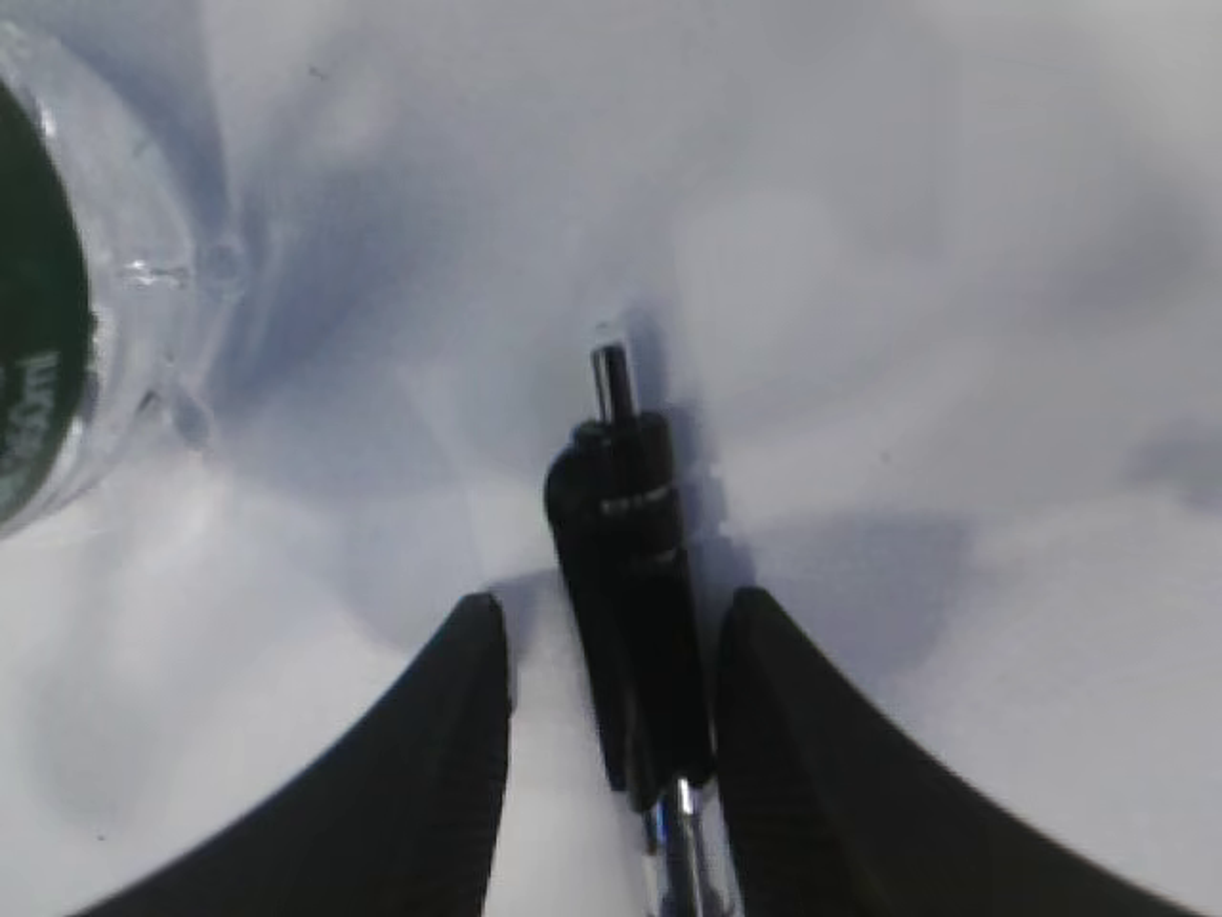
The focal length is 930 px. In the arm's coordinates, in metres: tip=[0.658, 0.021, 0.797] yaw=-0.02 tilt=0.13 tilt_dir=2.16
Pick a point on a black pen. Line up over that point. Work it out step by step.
Black pen: at (631, 556)
Where the gripper would land: (606, 619)
Gap right in the picture ≈ 0.003 m
Gap up in the picture ≈ 0.012 m
Picture right, in the arm's axes = (cos(yaw), sin(yaw)) = (cos(-0.02), sin(-0.02)) = (1.000, -0.020)
Picture up, in the arm's axes = (-sin(yaw), cos(yaw)) = (0.020, 1.000)
Move = gap right × picture right + gap up × picture up = 0.003 × (1.000, -0.020) + 0.012 × (0.020, 1.000) = (0.003, 0.012) m
New position = tip + move = (0.658, 0.021) + (0.003, 0.012) = (0.661, 0.033) m
Distance to move = √(0.003² + 0.012²) = 0.012 m
Already lined up (within 0.02 m)? 0.012 < 0.02, so yes
